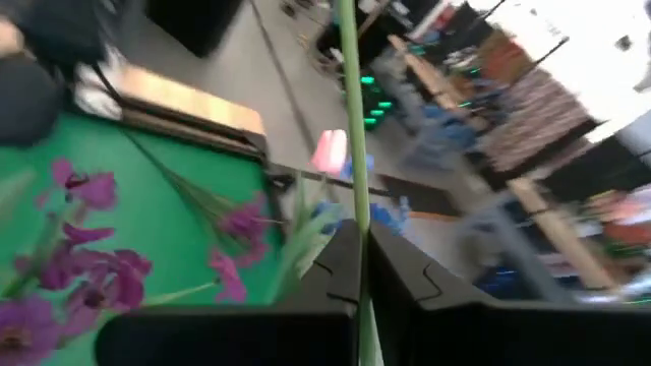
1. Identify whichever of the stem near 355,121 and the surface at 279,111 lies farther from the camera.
surface at 279,111
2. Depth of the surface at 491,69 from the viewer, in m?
3.346
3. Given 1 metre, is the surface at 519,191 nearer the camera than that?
no
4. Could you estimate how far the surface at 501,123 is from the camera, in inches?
131.2
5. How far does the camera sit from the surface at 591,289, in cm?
230.1
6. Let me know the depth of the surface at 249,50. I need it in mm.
2959
